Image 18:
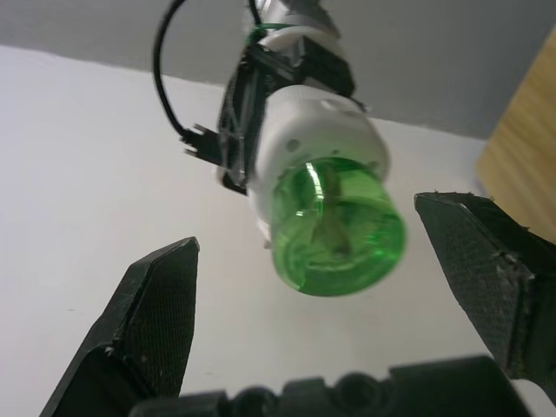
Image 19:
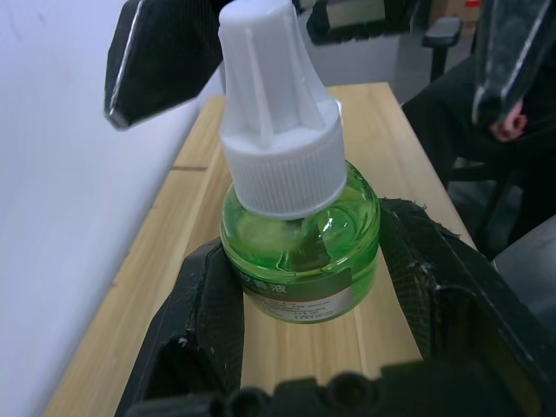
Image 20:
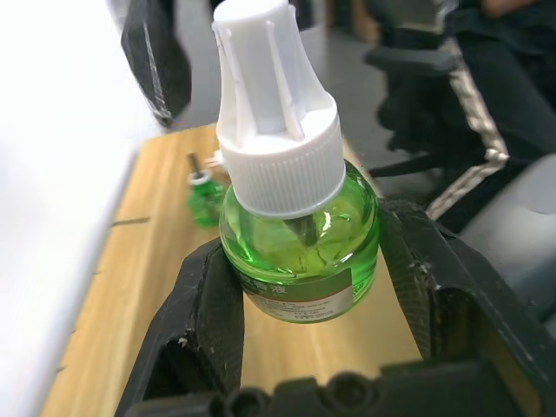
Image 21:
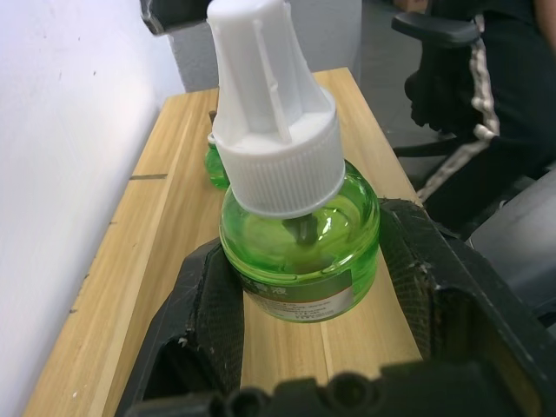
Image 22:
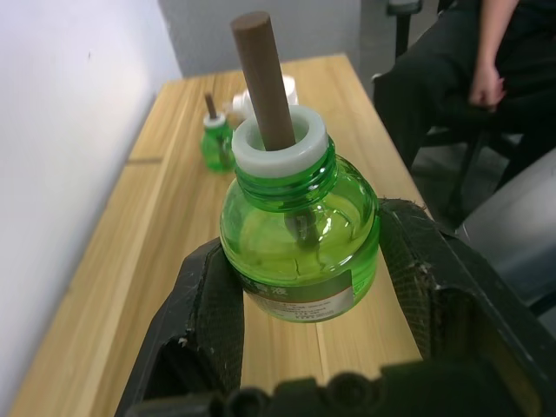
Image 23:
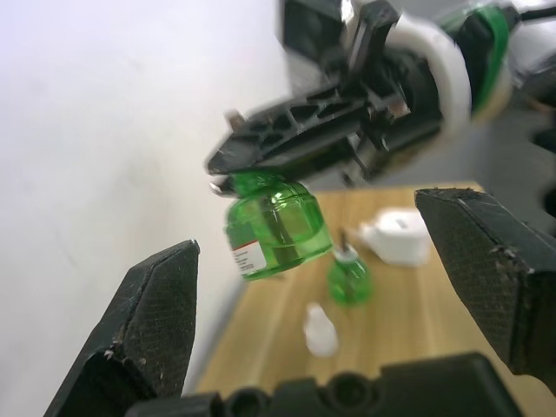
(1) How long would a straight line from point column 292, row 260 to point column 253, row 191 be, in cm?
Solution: 3.2 centimeters.
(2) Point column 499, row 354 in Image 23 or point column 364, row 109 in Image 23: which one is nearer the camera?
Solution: Point column 499, row 354 in Image 23.
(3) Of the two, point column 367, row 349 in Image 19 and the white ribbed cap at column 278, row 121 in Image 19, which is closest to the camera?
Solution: The white ribbed cap at column 278, row 121 in Image 19.
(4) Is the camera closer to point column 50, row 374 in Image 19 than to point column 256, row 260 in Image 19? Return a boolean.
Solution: False
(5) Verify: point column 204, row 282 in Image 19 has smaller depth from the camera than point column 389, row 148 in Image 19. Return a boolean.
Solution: True
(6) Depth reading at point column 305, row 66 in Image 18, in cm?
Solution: 16.5 centimeters.
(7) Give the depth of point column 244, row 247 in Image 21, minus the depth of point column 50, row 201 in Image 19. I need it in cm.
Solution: -17.3 centimeters.
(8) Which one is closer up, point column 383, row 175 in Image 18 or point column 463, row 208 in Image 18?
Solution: Point column 463, row 208 in Image 18.
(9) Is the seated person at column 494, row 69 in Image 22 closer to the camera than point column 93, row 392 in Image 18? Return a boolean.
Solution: False
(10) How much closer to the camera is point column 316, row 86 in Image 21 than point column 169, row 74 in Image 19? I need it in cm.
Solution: 2.8 centimeters.
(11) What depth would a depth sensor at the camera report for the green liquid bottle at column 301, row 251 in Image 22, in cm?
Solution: 8.0 centimeters.
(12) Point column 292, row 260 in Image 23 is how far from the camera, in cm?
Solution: 14.0 centimeters.
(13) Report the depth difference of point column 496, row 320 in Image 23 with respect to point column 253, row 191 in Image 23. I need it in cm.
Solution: -7.1 centimeters.
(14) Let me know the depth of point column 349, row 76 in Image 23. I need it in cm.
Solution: 14.6 centimeters.
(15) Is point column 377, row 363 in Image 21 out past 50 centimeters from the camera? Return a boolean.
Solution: False
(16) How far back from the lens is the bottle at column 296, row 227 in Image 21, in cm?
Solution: 7.5 centimeters.
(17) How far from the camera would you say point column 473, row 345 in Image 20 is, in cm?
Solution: 6.6 centimeters.
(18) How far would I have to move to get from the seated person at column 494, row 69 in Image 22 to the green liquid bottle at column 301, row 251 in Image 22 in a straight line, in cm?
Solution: 99.1 centimeters.
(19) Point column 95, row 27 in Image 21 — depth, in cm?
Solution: 40.0 centimeters.
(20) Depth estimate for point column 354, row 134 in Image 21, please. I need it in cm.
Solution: 40.4 centimeters.
